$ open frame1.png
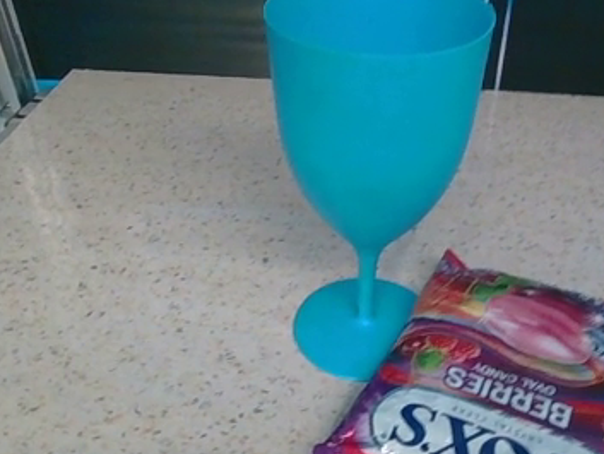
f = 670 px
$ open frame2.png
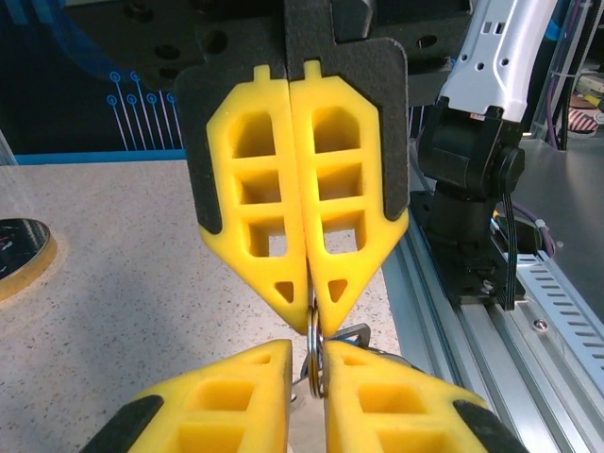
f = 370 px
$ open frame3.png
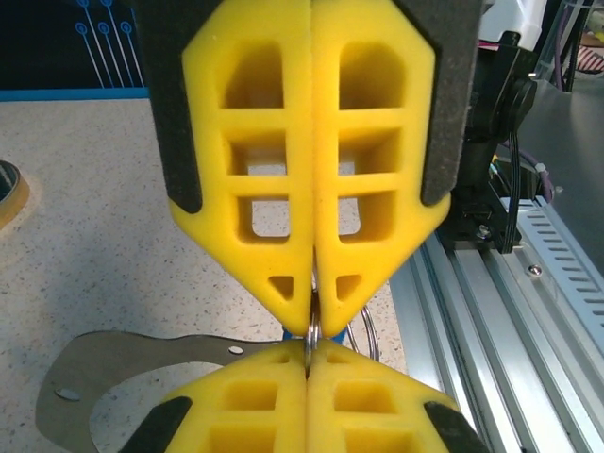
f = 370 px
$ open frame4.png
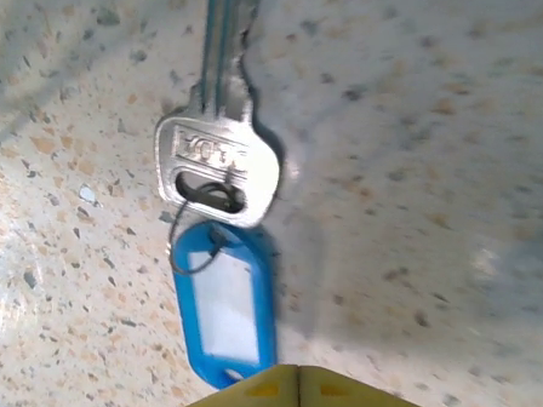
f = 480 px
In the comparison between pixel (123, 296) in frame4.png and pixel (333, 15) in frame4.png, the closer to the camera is pixel (333, 15) in frame4.png.
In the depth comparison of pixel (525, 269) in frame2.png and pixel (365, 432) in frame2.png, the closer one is pixel (365, 432) in frame2.png.
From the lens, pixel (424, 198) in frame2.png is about 48.2 centimeters away.
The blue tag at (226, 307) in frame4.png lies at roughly 10.4 centimeters from the camera.
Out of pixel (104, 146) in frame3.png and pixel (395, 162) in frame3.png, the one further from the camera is pixel (104, 146) in frame3.png.
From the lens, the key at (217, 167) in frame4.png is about 9.2 centimeters away.
